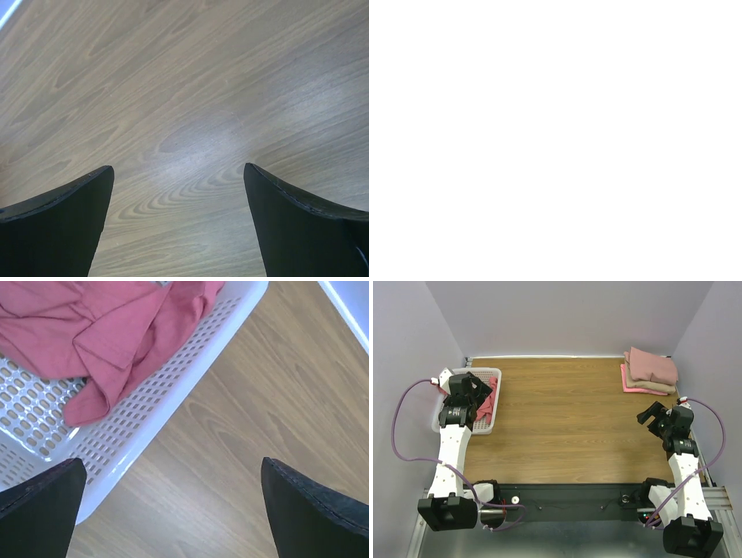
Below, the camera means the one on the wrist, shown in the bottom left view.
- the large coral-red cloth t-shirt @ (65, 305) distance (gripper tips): 0.241m
